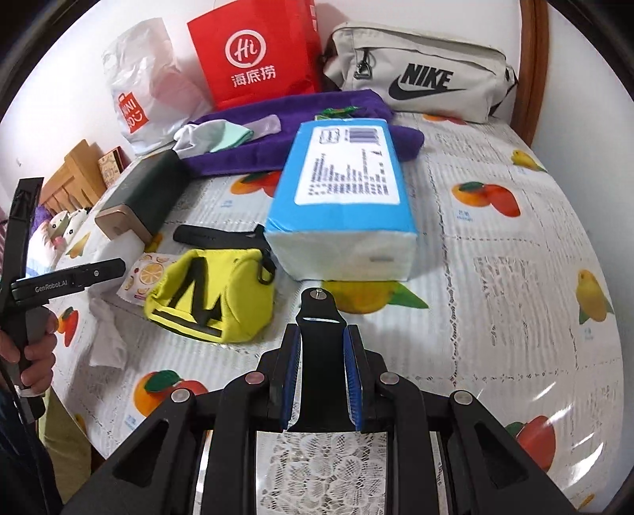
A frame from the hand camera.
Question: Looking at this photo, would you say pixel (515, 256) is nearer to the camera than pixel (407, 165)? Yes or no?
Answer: Yes

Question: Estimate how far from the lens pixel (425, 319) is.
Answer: Around 0.150 m

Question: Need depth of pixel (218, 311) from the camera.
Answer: Around 0.147 m

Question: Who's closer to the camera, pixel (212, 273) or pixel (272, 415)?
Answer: Pixel (272, 415)

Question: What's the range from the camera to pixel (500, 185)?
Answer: Around 0.219 m

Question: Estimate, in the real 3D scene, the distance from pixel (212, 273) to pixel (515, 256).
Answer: Around 0.253 m

